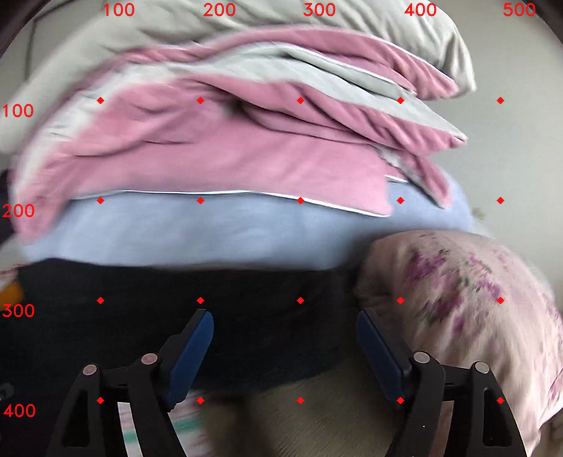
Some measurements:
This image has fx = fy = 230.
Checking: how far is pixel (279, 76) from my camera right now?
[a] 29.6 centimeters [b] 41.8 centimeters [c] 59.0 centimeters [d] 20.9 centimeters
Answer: [d]
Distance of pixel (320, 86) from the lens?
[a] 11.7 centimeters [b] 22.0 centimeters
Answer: [b]
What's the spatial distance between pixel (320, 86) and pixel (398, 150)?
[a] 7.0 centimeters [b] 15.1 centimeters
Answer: [b]
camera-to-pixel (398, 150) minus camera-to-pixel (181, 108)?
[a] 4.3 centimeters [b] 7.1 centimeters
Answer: [b]
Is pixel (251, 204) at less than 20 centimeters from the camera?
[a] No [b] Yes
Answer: [a]
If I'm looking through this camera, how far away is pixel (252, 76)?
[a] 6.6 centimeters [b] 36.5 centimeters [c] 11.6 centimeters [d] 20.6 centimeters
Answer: [d]
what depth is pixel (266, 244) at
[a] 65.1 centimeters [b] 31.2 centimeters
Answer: [b]
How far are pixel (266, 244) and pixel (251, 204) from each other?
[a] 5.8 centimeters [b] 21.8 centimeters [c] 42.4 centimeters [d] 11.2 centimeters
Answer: [a]
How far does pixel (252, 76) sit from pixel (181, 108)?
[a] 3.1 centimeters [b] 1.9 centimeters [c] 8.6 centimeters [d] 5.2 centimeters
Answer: [c]
